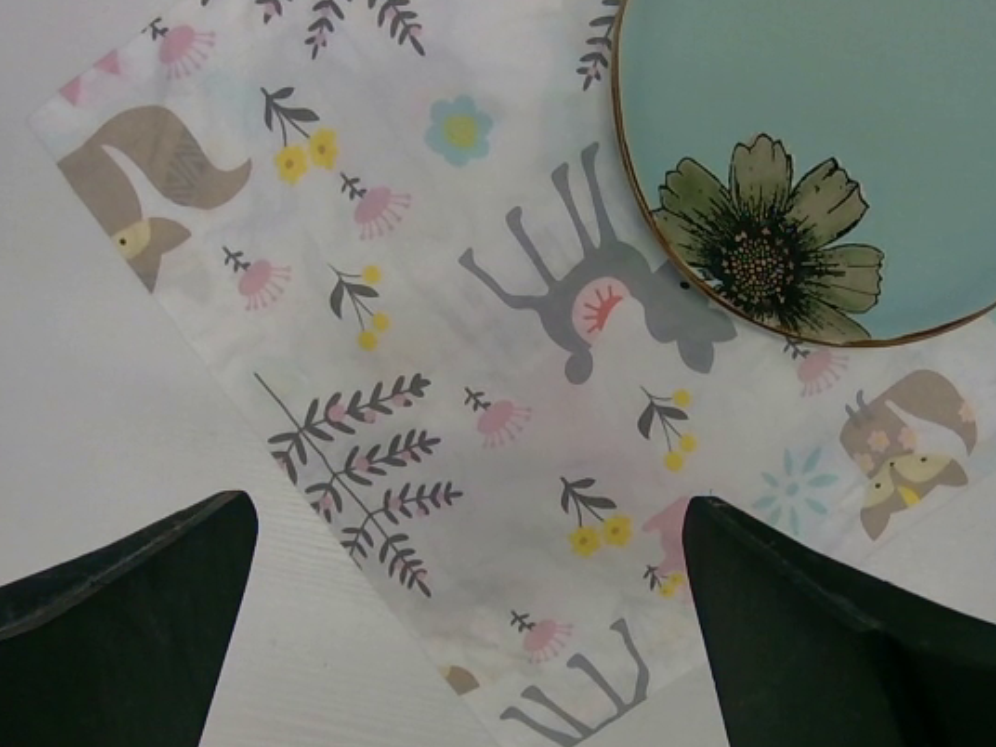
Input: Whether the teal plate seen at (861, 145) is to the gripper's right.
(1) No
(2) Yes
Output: 2
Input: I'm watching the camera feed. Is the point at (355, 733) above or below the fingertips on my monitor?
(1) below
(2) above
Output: 1
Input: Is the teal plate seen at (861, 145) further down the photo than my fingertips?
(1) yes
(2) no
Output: 2
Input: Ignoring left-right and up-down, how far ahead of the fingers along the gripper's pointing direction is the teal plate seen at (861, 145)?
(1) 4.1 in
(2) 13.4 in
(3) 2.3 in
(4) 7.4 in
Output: 4
